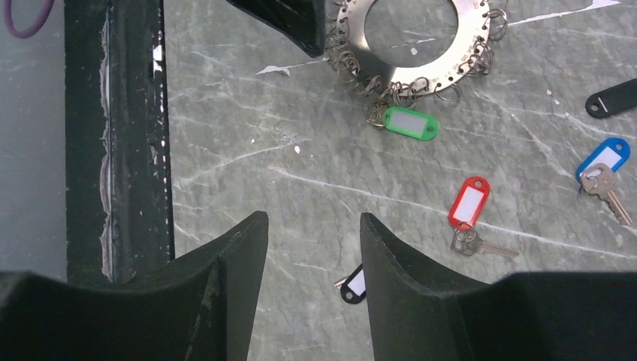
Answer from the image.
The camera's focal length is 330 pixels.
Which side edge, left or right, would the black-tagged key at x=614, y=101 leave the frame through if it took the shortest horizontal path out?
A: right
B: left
A
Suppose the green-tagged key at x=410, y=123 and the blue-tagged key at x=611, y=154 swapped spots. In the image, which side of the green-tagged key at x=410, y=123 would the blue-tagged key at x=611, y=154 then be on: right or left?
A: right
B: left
B
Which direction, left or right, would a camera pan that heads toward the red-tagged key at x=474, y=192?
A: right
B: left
A
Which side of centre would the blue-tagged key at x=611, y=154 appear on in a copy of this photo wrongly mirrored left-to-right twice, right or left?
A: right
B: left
A
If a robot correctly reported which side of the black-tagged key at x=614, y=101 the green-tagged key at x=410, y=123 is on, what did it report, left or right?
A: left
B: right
A
